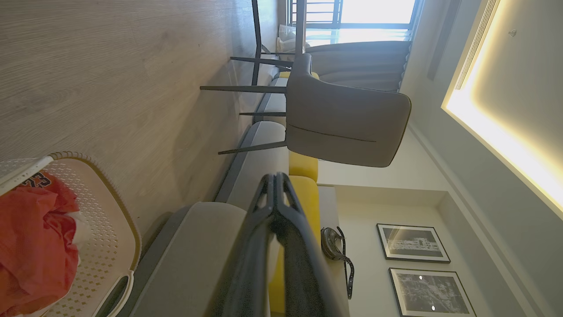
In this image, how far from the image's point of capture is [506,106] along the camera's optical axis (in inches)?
91.83

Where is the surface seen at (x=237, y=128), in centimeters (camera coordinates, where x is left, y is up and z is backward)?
(32.5, 17.3, -163.7)

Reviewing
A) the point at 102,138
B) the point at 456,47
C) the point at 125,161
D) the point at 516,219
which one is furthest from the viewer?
the point at 456,47

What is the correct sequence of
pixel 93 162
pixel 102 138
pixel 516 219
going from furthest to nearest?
pixel 516 219
pixel 102 138
pixel 93 162

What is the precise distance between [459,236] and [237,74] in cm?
301.8

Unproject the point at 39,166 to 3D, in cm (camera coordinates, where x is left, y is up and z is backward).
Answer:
(32.0, -2.0, -27.1)

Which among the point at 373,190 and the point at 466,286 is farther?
the point at 373,190

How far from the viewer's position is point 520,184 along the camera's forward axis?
2049 millimetres

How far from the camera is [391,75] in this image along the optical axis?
375.9 centimetres

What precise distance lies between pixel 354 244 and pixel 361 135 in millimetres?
2020

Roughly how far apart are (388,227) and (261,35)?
2.759 meters

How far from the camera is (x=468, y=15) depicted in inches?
110.82

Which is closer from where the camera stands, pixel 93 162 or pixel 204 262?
pixel 93 162

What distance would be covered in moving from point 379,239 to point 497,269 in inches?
42.98

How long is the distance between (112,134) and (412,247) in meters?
3.011

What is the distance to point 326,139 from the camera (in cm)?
108.8

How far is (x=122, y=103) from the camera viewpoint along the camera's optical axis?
598 millimetres

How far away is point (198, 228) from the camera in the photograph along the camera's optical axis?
0.686 m

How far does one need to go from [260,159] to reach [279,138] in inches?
13.41

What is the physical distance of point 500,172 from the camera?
2297mm

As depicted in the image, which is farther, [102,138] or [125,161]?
[125,161]

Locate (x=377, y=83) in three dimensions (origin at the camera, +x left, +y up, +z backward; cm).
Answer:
(-172.3, 120.3, -380.0)

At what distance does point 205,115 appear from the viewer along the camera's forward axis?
1114 millimetres
